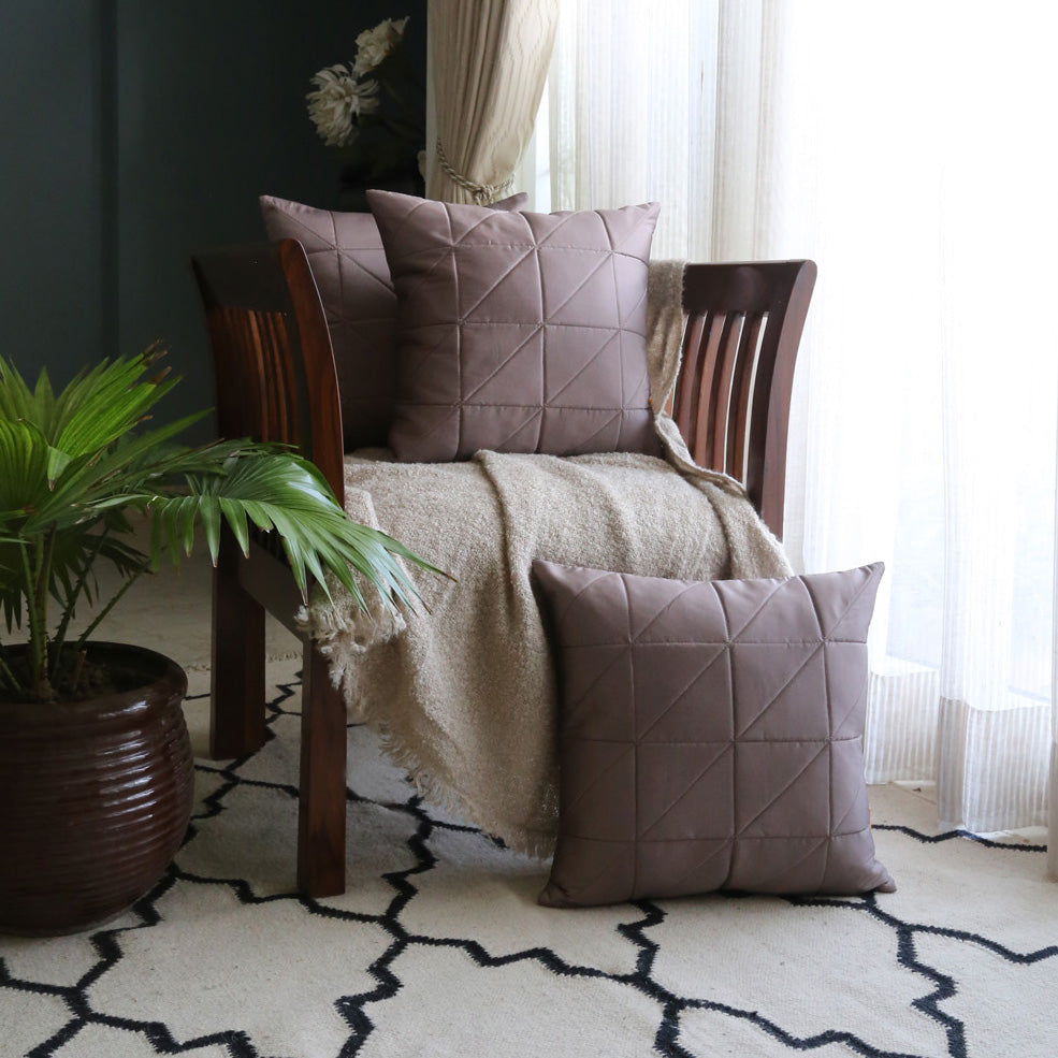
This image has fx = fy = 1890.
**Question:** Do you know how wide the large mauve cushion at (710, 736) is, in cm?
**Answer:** 38.7 cm.

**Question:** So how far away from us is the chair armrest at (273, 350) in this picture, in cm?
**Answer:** 252.4 cm.

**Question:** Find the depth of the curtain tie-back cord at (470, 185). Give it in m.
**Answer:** 3.442 m.

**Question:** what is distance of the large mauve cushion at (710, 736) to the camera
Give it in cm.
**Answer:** 233.8 cm.

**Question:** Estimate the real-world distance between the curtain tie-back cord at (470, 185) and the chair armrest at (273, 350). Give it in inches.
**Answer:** 40.3 in.

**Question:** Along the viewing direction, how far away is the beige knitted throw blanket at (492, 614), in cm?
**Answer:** 238.5 cm.

